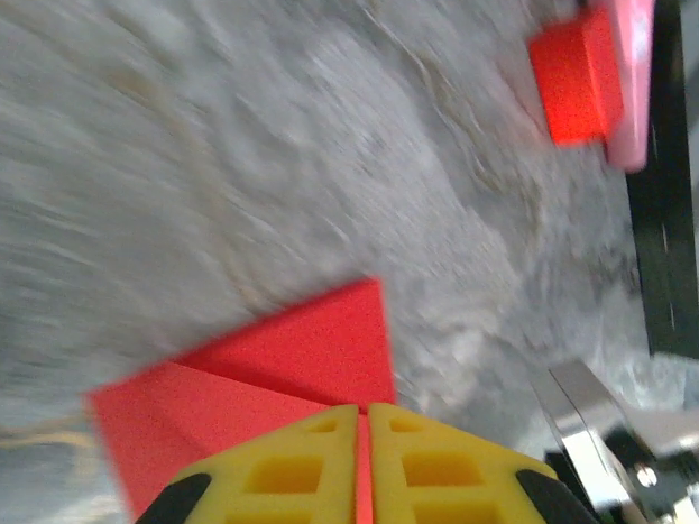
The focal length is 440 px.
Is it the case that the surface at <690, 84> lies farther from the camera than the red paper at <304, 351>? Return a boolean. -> true
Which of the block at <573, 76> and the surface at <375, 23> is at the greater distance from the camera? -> the block at <573, 76>
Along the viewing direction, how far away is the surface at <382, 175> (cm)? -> roughly 16.7cm
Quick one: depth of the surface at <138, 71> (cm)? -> roughly 11.0cm
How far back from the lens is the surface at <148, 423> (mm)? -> roughly 119mm
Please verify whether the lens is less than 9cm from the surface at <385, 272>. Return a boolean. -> false
